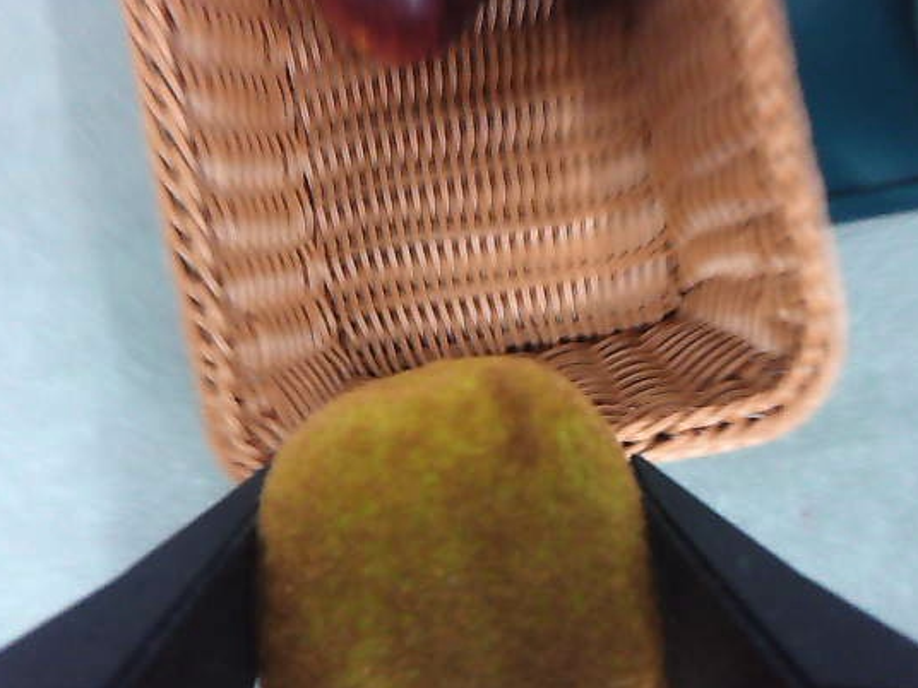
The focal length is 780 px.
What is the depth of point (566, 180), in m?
0.288
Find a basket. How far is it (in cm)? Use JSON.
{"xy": [586, 192], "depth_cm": 28.8}
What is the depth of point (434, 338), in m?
0.290
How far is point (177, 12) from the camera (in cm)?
25.1
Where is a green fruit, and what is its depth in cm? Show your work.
Location: (456, 560)
Edge pixels: (262, 531), (644, 531)
Span in pixels = 644 - 262 = 382 px
Real span ~ 4.8 cm
Depth = focal length * real span / span in pixels = 780 * 4.8 / 382 = 9.8 cm
